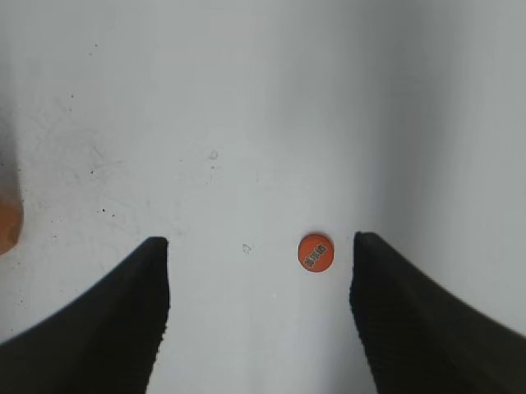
Operator: The cap @ 315,250: how wide, in cm?
Robot: 3.0 cm
Operator: Depth of the cap @ 315,250 from the viewer, in cm?
Robot: 33.0 cm
